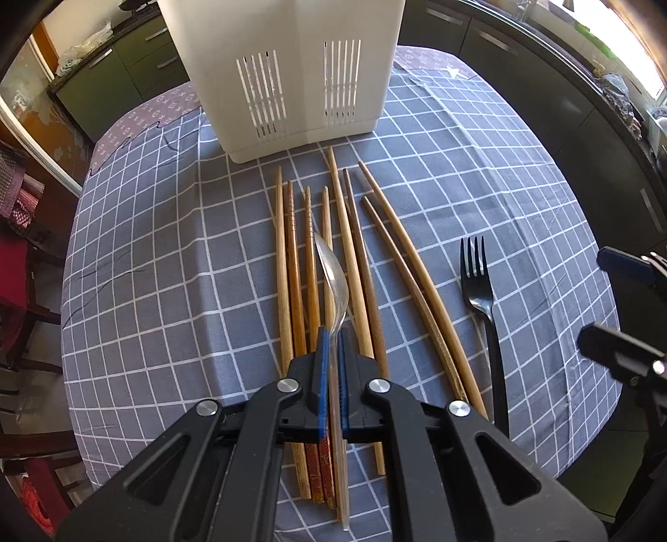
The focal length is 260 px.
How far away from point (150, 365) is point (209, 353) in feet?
0.181

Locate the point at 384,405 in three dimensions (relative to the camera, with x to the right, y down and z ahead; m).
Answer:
(0.016, 0.041, 0.071)

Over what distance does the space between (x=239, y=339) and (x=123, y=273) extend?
12.5 cm

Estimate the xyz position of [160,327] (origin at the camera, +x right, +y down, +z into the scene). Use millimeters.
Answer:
(-123, 39, 152)

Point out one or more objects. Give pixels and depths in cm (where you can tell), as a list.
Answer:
- black plastic fork [480,292]: 15.9 cm
- white slotted utensil holder [288,71]: 12.2 cm
- clear plastic spoon [334,275]

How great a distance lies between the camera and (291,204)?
0.177 m

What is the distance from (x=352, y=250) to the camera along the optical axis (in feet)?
0.541

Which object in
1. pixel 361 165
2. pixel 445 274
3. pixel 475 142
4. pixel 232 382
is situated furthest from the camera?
pixel 475 142

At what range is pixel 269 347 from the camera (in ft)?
0.493

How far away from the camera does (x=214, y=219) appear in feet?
0.580

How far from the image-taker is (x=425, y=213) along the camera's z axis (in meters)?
0.178

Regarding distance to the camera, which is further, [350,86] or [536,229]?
[536,229]

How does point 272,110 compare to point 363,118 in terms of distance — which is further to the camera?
point 363,118

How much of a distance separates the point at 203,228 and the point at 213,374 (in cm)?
10.5

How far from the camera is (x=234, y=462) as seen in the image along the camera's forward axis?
4.5cm

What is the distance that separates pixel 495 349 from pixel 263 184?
0.689ft

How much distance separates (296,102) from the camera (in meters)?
0.150

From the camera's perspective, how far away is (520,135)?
0.713 ft
